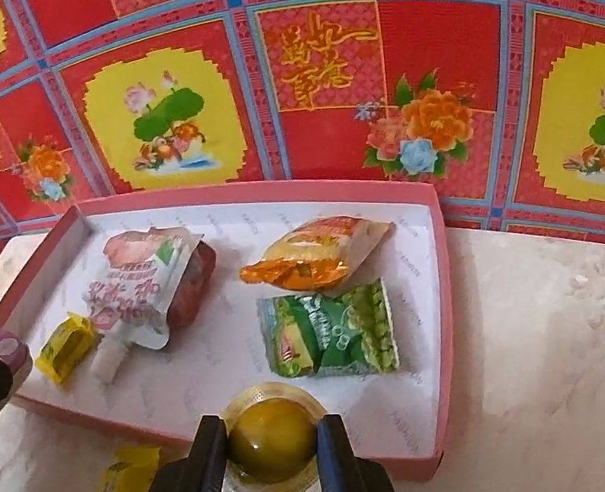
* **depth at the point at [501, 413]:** 167 mm
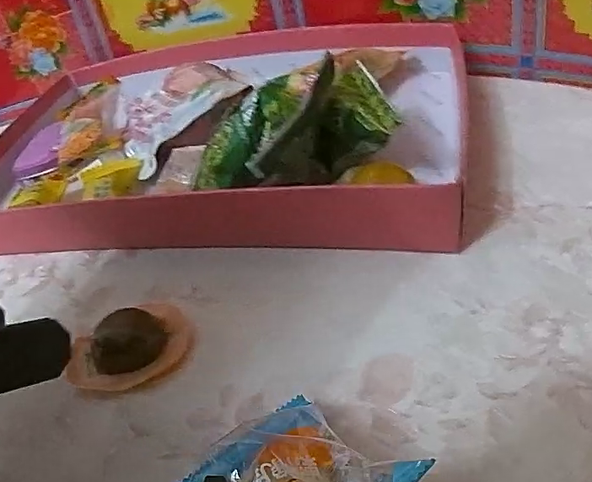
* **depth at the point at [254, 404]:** 156 mm
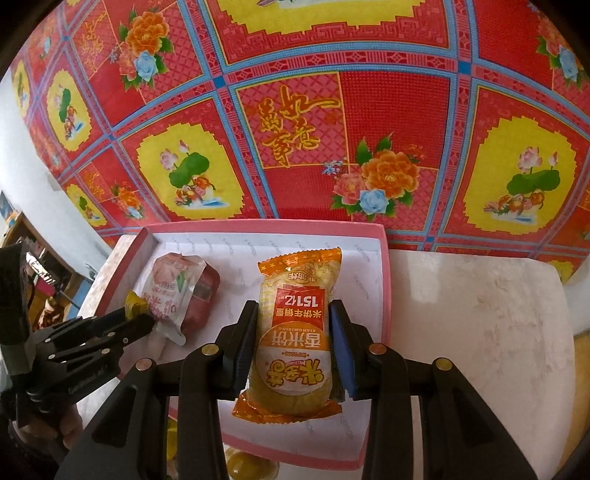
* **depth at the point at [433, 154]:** 118 mm
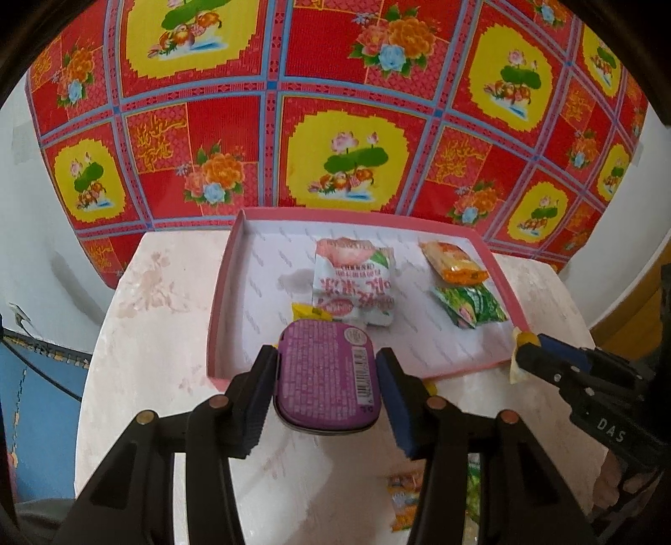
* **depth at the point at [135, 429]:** 55 mm
